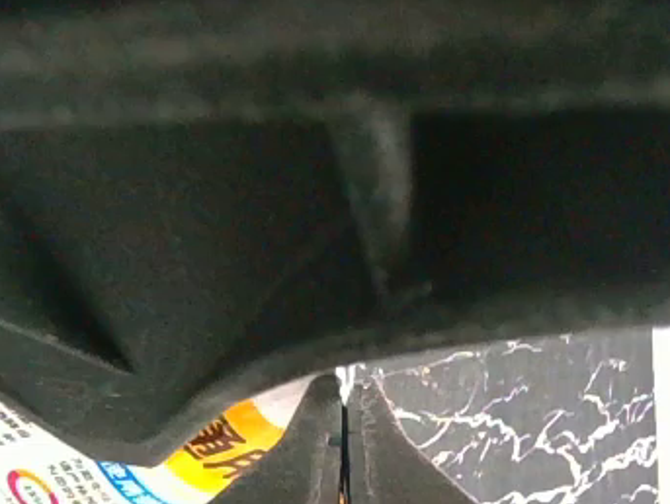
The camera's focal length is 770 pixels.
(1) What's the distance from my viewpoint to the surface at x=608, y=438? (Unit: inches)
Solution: Approximately 26.1in
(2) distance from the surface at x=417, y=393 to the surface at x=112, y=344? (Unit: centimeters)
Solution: Approximately 45.0cm
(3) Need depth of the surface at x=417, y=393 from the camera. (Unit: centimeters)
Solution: Approximately 52.7cm
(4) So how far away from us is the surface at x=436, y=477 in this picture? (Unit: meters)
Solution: Approximately 0.094m
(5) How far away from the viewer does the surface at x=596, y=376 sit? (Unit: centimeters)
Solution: Approximately 65.4cm
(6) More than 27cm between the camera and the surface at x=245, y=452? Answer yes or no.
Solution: No
